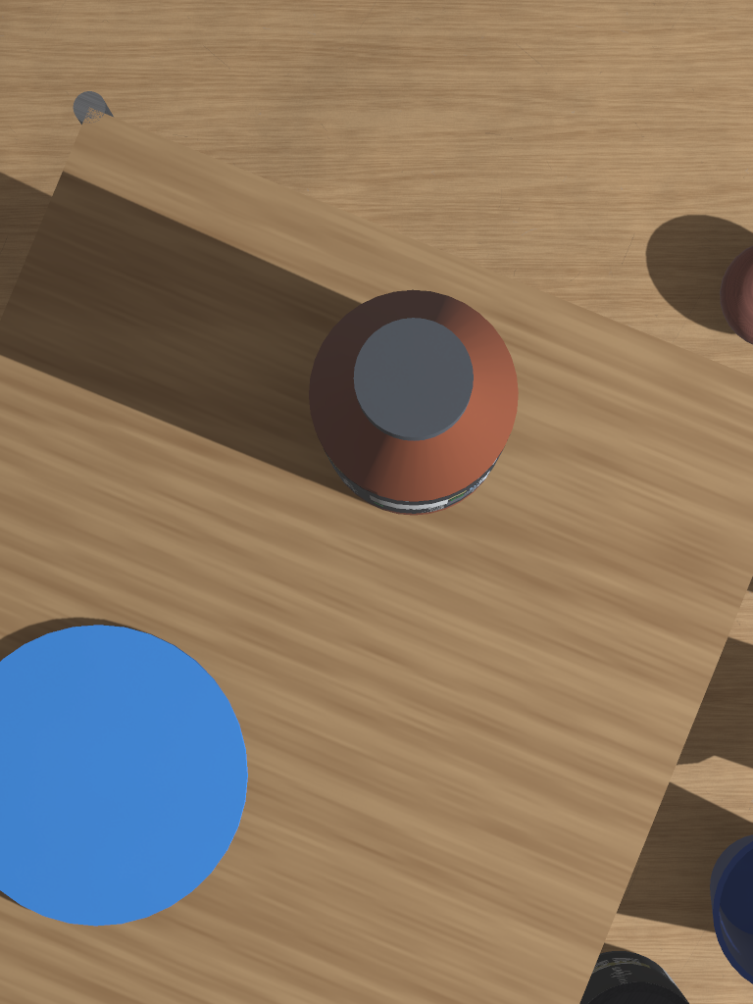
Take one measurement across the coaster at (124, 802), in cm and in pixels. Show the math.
Physical span ≈ 9.1 cm
Edge pixels: (124, 627), (124, 923)
Span in pixels = 923 − 627 = 296 px
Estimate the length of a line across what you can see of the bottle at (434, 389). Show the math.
Physical span ≈ 5.6 cm
Edge pixels: (322, 446), (509, 353)
Span in pixels = √((509 − 322)² + (446 − 353)²) = 209 px
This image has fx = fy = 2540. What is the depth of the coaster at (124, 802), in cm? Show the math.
Distance from the camera = focal length × physical span / span in pixels = 2540 × 9.1 / 296 = 78.1 cm
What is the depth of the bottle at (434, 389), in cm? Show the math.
Distance from the camera = focal length × physical span / span in pixels = 2540 × 5.6 / 209 = 68.1 cm
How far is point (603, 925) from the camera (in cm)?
78.4
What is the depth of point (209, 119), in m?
1.344
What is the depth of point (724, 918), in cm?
129.9
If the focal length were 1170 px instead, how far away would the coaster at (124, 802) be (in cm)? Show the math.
Distance from the camera = focal length × physical span / span in pixels = 1170 × 9.1 / 296 = 36.0 cm
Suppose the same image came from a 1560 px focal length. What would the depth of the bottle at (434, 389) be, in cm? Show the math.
Distance from the camera = focal length × physical span / span in pixels = 1560 × 5.6 / 209 = 41.8 cm
